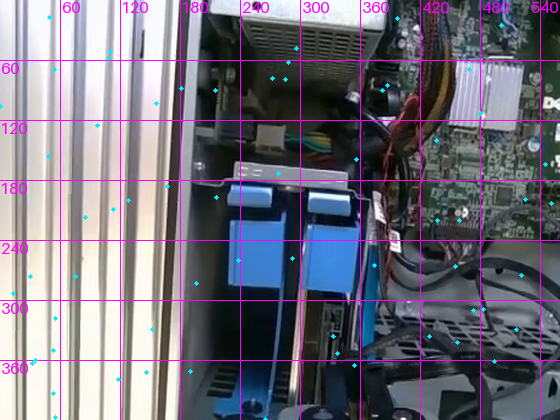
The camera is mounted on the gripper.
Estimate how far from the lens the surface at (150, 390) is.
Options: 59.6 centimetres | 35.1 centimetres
35.1 centimetres
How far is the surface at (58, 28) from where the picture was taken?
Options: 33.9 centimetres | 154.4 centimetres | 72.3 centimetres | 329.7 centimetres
33.9 centimetres
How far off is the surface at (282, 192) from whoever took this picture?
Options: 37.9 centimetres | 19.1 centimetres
19.1 centimetres
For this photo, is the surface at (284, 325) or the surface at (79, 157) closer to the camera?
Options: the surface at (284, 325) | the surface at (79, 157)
the surface at (284, 325)
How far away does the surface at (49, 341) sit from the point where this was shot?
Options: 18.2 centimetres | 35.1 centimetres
35.1 centimetres
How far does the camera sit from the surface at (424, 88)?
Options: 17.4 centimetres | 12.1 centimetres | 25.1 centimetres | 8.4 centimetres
25.1 centimetres
